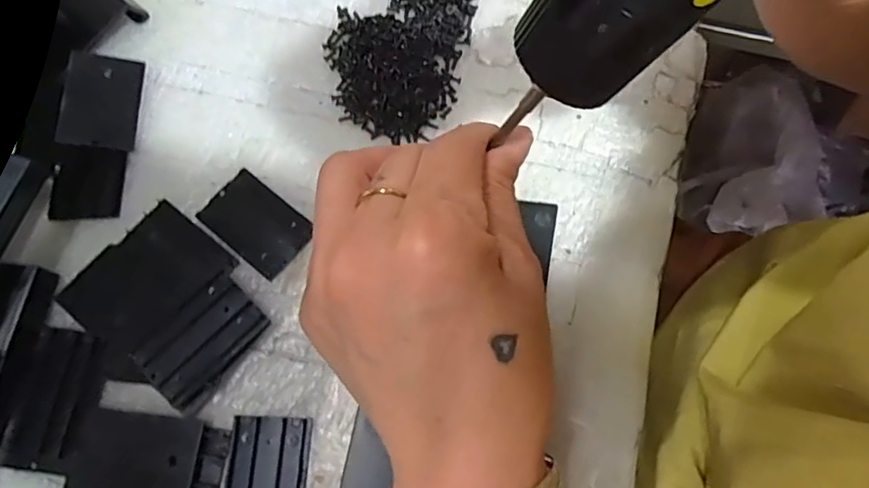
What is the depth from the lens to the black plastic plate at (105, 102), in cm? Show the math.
Edges: (107, 56), (93, 146)
Physical size parallel to the image plane ≈ 4.8 cm
Apparent size = sqrt((107 - 93)^2 + (146 - 56)^2) = 91 px
Focal length ≈ 560 px
Distance = focal length * physical size / apparent size = 560 * 4.8 / 91 = 29.5 cm
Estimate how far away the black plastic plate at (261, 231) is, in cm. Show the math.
Edges: (219, 190), (295, 256)
Physical size parallel to the image plane ≈ 5.2 cm
Apparent size = sqrt((295 - 219)^2 + (256 - 190)^2) = 101 px
Distance = focal length * physical size / apparent size = 560 * 5.2 / 101 = 28.8 cm
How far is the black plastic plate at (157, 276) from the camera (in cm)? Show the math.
Edges: (85, 331), (202, 230)
Physical size parallel to the image plane ≈ 7.6 cm
Apparent size = sqrt((202 - 85)^2 + (331 - 230)^2) = 155 px
Distance = focal length * physical size / apparent size = 560 * 7.6 / 155 = 27.5 cm
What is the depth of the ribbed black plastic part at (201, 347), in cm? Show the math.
Edges: (156, 390), (253, 302)
Physical size parallel to the image plane ≈ 6.0 cm
Apparent size = sqrt((253 - 156)^2 + (390 - 302)^2) = 131 px
Distance = focal length * physical size / apparent size = 560 * 6.0 / 131 = 25.6 cm
